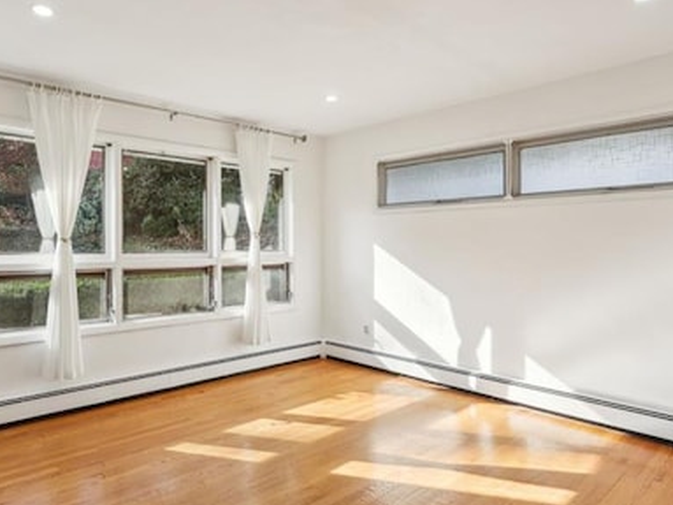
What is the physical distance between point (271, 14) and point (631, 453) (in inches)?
137

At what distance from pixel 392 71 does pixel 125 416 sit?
10.8 ft

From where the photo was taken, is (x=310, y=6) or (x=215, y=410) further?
(x=215, y=410)

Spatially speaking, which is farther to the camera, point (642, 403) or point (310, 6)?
point (642, 403)

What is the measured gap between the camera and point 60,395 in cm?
339

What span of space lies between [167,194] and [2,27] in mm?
1958

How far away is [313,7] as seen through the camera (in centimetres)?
255

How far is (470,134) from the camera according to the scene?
447cm

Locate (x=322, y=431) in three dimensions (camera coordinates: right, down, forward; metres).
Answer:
(-0.12, 1.26, 3.38)

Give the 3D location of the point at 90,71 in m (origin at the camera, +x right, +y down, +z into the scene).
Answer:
(-1.79, -1.32, 3.18)

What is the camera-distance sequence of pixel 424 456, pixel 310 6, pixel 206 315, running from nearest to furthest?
pixel 310 6 → pixel 424 456 → pixel 206 315

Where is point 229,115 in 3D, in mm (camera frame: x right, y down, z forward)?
(-1066, -1341, 4488)

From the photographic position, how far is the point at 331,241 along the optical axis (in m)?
5.59

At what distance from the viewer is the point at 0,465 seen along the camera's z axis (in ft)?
8.41

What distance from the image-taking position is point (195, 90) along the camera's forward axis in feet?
12.2

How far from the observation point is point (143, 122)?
391 cm

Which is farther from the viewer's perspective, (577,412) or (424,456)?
(577,412)

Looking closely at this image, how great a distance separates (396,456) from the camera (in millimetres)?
3080

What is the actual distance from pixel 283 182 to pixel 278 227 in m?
0.52

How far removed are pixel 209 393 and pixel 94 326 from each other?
1174 millimetres

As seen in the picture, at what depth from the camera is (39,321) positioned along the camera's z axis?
3359 millimetres

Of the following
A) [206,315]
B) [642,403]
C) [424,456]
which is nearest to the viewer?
[424,456]

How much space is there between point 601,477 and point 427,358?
6.32 ft
